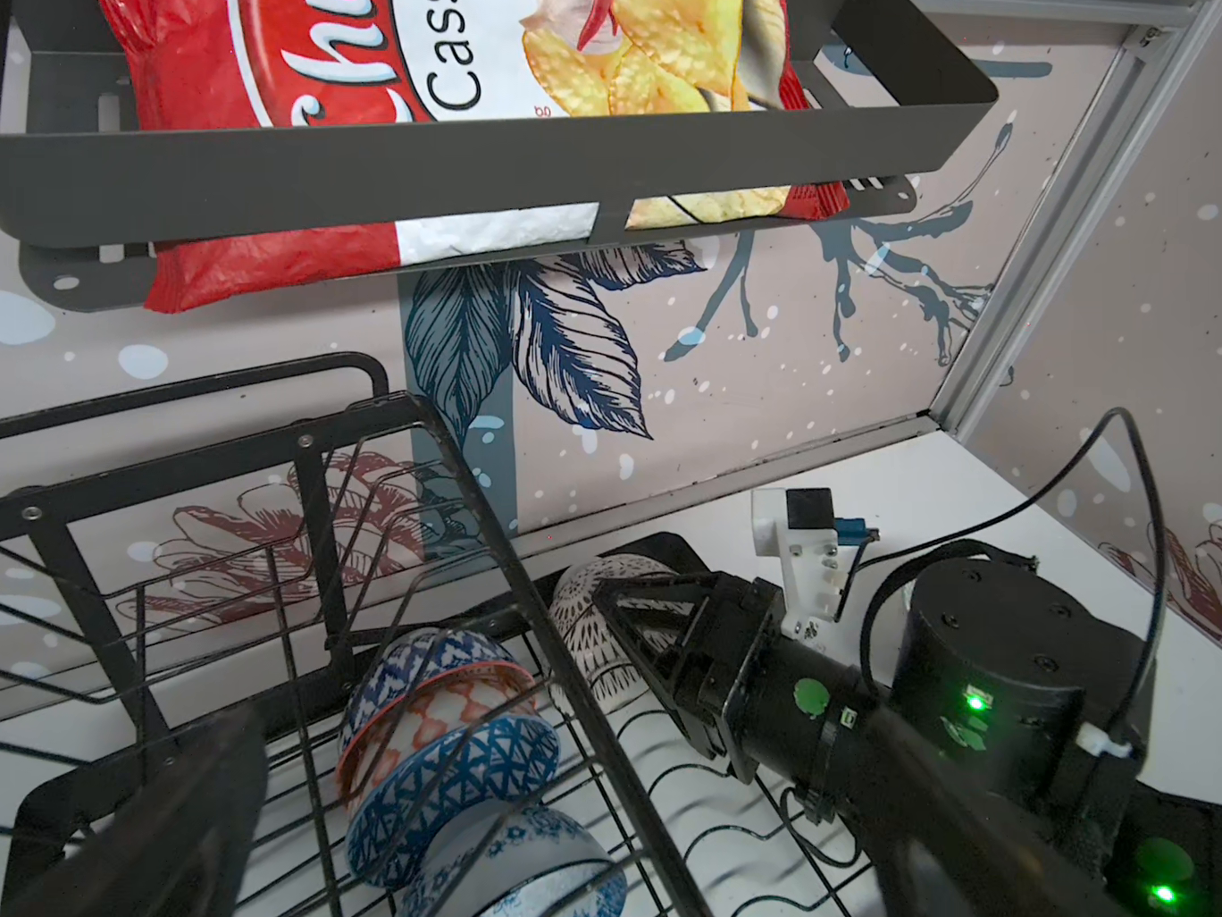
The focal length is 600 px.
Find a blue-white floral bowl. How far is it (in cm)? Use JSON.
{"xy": [538, 861], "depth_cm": 25.4}
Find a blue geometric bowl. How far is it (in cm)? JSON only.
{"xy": [508, 760], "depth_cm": 29.8}
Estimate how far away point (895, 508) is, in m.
0.602
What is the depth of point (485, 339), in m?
0.451
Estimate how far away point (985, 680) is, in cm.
20.0
